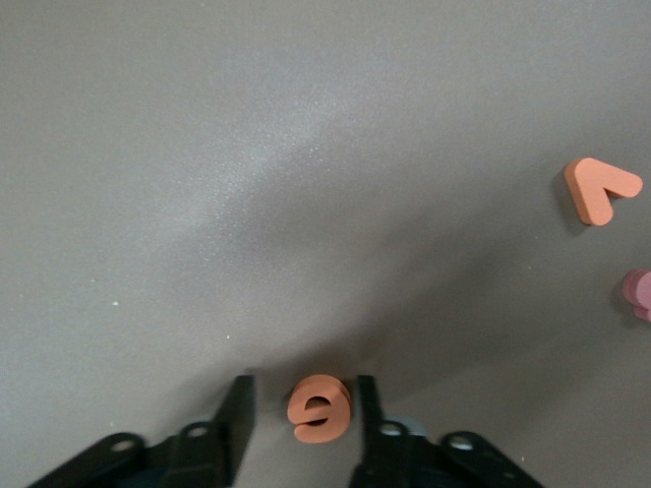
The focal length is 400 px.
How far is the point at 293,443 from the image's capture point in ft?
0.541

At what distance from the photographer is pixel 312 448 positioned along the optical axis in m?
0.165

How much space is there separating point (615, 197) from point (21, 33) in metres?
0.235

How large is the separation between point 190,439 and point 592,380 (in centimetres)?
15.4

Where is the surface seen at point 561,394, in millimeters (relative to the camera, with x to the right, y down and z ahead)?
(96, 60, 160)

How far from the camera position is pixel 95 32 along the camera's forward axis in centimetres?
14.8

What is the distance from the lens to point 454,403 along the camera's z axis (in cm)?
16.1

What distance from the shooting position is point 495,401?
0.528ft

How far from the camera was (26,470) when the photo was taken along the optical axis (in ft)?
0.554

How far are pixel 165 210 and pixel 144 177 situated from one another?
1.5cm

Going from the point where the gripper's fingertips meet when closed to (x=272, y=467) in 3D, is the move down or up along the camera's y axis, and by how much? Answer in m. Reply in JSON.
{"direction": "down", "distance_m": 0.031}

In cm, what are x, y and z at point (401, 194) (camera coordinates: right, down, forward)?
(2.8, -2.1, 15.2)

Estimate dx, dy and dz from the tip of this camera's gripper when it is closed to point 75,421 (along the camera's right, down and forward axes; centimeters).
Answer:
(-9.7, 1.1, 0.2)

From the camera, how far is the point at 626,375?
15.8 cm

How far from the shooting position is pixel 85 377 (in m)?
0.164

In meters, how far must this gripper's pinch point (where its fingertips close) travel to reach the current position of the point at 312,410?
0.011

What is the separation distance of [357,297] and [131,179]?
10.0cm

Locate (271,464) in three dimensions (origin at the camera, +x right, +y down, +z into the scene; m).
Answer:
(-0.024, 0.092, 0.166)

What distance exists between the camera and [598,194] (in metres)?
0.146

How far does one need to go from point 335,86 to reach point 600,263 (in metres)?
0.124

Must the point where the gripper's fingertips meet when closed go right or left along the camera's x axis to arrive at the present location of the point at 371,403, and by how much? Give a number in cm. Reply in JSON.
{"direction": "right", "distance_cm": 2.5}

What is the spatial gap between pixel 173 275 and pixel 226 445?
69 millimetres
